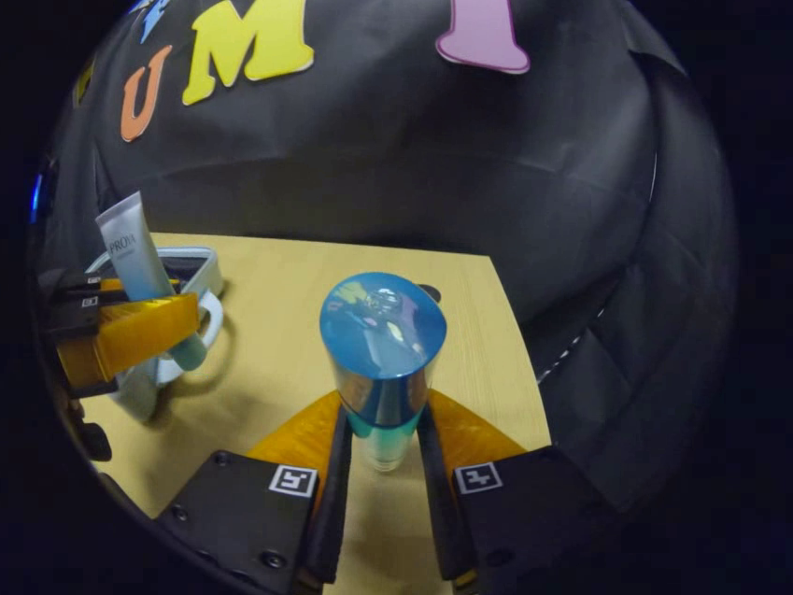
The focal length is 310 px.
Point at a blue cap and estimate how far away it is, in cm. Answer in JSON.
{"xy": [384, 328], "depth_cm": 8.0}
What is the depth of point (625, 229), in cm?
54.6
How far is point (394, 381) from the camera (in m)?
0.073
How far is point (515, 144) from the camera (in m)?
0.459
